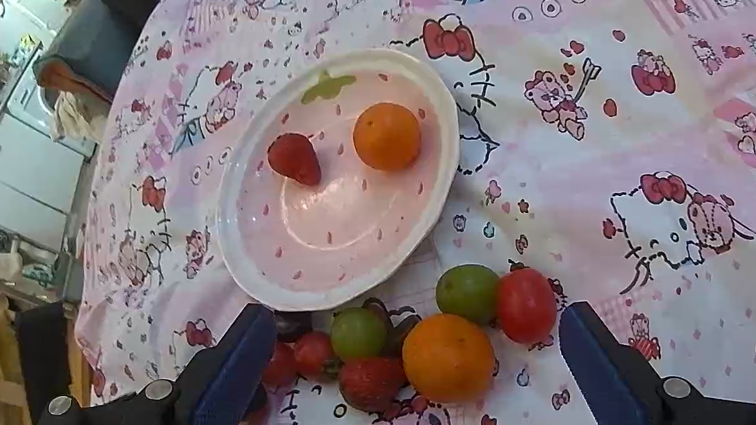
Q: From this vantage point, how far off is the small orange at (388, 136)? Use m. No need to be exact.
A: About 0.24 meters
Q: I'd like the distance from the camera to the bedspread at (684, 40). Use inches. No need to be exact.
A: About 7 inches
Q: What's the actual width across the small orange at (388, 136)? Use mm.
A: About 43 millimeters
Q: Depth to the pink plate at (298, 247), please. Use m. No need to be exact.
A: About 0.27 meters
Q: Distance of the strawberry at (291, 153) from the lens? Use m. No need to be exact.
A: About 0.28 meters
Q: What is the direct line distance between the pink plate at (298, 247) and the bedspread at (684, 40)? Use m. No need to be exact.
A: About 0.29 meters
